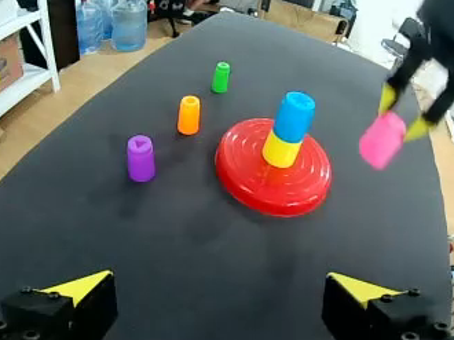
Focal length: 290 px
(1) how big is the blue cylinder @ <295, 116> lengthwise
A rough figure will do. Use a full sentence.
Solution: At full length, the blue cylinder @ <295, 116> measures close to 7 cm.
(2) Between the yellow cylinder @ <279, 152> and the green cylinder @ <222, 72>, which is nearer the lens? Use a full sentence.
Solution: When the green cylinder @ <222, 72> and the yellow cylinder @ <279, 152> are compared by distance to the camera, the closer is the yellow cylinder.
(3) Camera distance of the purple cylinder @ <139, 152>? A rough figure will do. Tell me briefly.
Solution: The camera depth at the purple cylinder @ <139, 152> is 34 cm.
